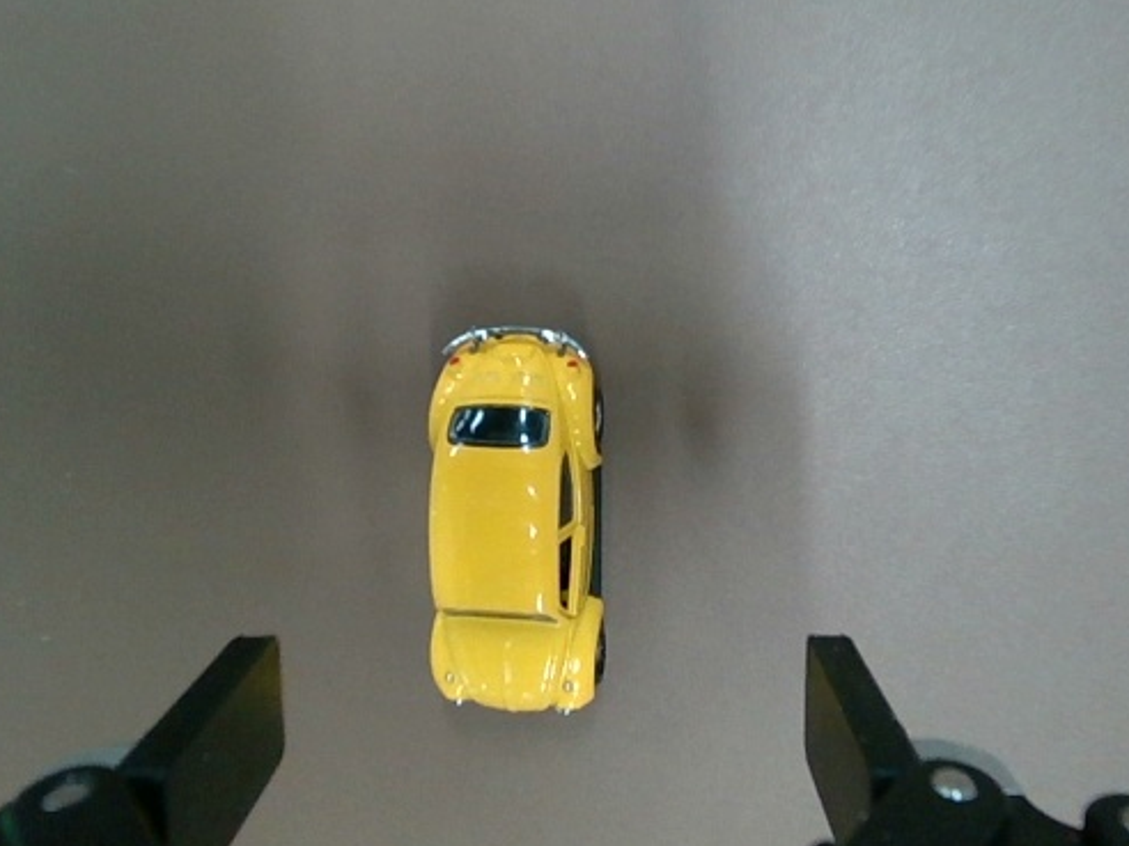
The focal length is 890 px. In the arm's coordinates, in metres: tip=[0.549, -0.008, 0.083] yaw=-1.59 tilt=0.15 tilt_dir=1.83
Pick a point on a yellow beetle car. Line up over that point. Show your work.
Yellow beetle car: at (515, 423)
Spot straight below the gripper: (608, 500)
Offset right in the picture ≈ -0.020 m
Offset up in the picture ≈ 0.029 m
Picture right, in the arm's axes = (cos(yaw), sin(yaw)) = (cos(-1.59), sin(-1.59)) = (-0.019, -1.000)
Picture up, in the arm's axes = (-sin(yaw), cos(yaw)) = (1.000, -0.019)
Move = offset right × picture right + offset up × picture up = -0.020 × (-0.019, -1.000) + 0.029 × (1.000, -0.019) = (0.029, 0.019) m
Goal = tip + move = (0.549, -0.008) + (0.029, 0.019) = (0.578, 0.011) m
Distance to move = √(0.029² + 0.019²) = 0.035 m
Lined up to begin with (within 0.02 m)? 0.035 ≥ 0.02, so no
